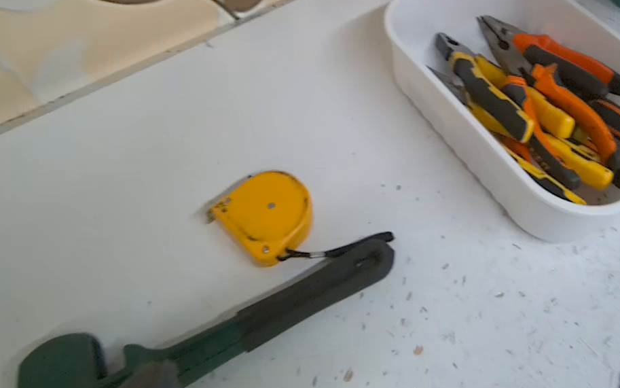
Tell me how far into the scene pixel (154, 16) sits, measured from the camera.

458 mm

How far into the scene is pixel (326, 212), counting from the camera?

351 mm

Length of the straight line joining pixel (251, 111) and pixel (236, 73)?

49 mm

From this vantage point, how far off is pixel (251, 111)?

412 mm

Check which of pixel (479, 127) and pixel (138, 152) is farther from the camera.

pixel (138, 152)

